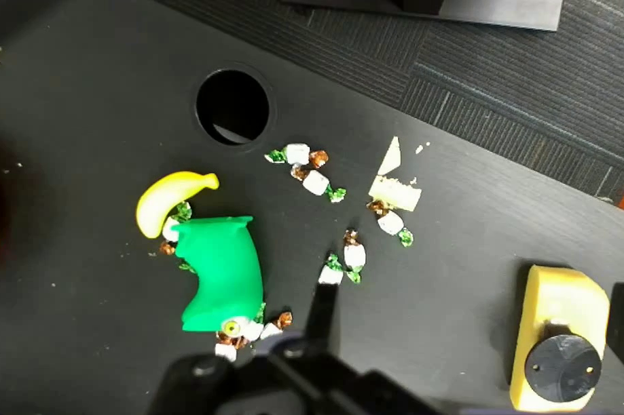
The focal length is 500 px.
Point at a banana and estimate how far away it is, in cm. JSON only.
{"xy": [156, 201], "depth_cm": 49.8}
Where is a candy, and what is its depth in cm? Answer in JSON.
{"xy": [168, 230], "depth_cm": 51.7}
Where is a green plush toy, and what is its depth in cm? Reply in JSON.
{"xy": [229, 271], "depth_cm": 48.4}
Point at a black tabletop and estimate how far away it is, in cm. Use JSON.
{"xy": [470, 224], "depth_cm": 52.1}
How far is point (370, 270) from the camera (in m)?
0.537
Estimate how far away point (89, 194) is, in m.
0.519
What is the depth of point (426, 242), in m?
0.527
